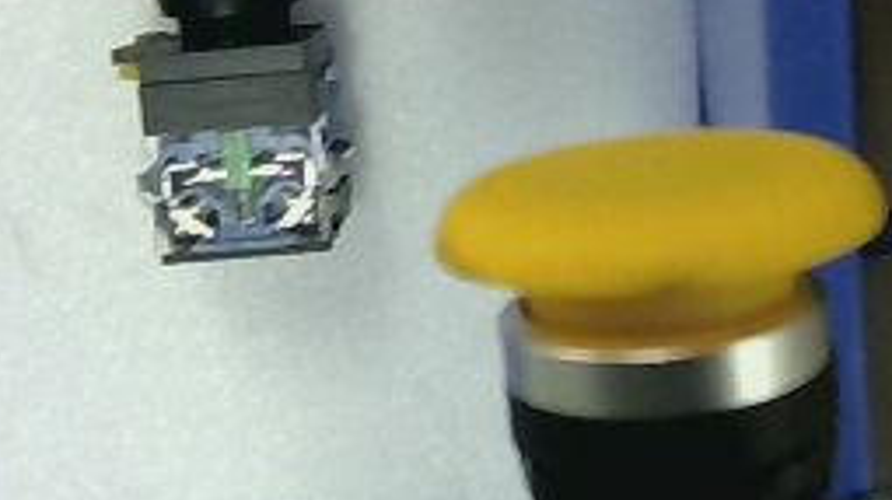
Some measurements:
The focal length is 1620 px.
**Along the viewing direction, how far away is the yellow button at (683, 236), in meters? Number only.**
0.137

